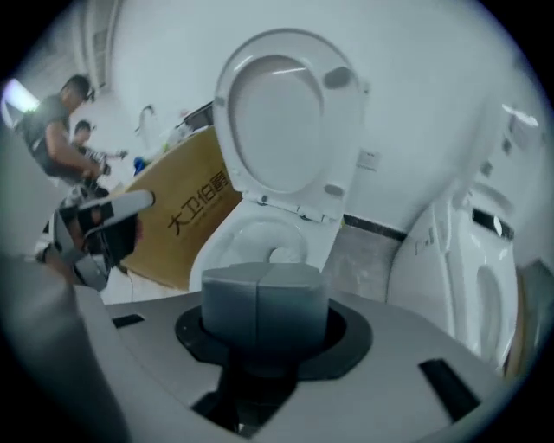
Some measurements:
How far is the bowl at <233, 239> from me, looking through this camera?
about 0.466 m
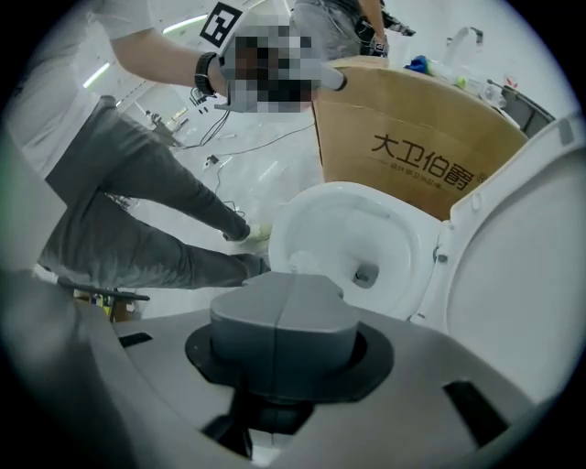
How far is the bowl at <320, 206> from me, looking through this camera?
about 0.406 m
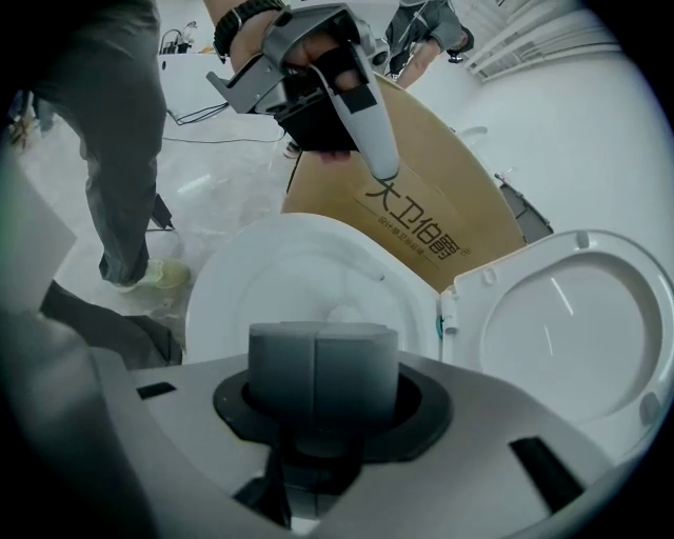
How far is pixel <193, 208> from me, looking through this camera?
about 0.540 m
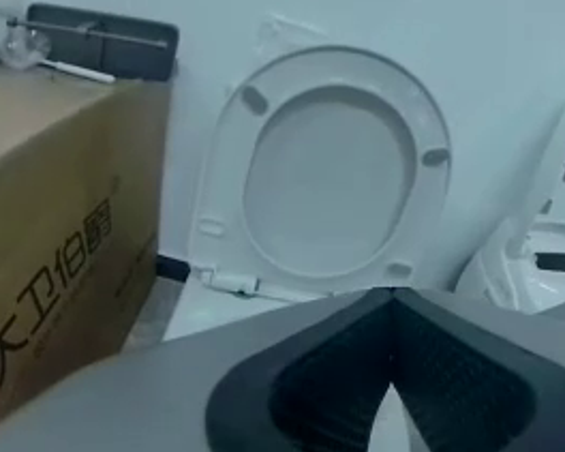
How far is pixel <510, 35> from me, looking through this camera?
about 0.528 m
